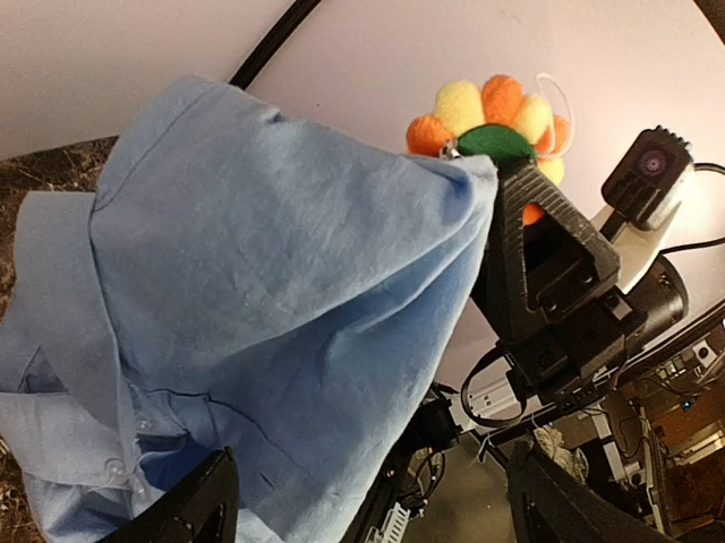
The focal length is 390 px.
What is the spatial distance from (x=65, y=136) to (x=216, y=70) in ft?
1.10

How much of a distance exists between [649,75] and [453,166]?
693 mm

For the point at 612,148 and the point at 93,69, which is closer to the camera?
the point at 93,69

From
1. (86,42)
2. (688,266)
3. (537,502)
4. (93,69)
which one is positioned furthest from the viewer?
(688,266)

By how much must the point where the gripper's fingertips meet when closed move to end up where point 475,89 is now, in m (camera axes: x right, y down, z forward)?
(0.035, -0.112, 0.020)

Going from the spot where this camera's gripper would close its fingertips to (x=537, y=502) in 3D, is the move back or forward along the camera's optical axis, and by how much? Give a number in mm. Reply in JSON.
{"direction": "back", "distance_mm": 17}

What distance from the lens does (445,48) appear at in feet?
1.99

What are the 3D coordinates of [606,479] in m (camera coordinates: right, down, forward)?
(0.577, 0.487, 0.679)

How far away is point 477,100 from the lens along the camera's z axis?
0.11 metres

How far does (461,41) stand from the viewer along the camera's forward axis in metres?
0.59

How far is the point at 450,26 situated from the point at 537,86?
0.19 meters

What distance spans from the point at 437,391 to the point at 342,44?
0.68m

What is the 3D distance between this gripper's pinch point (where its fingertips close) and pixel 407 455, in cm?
64.2

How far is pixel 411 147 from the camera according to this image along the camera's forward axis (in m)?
0.12

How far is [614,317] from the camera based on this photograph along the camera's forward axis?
154 mm

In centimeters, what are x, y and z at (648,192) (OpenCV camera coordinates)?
(14.7, -3.9, 15.6)

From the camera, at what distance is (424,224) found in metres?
0.09

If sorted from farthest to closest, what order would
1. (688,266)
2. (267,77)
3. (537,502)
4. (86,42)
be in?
(267,77)
(688,266)
(86,42)
(537,502)

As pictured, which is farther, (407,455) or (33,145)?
(407,455)

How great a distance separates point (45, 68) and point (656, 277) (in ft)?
2.25

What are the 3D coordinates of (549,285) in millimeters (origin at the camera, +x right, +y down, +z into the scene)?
(84, 7, 156)

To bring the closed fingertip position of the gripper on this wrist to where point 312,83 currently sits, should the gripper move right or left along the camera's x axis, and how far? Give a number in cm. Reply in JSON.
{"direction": "left", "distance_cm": 9.4}

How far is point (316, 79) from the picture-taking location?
0.71m

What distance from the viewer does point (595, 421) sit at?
28.35 inches

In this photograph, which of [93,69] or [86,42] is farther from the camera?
[93,69]

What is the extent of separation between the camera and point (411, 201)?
9.0cm

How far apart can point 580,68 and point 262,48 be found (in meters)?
0.62
